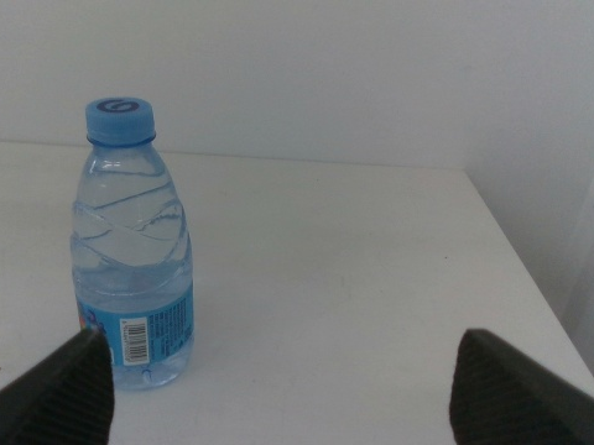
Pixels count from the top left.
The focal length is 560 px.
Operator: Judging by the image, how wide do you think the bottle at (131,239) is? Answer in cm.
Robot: Around 6 centimetres.
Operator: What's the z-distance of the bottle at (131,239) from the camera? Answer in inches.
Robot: Around 11 inches.
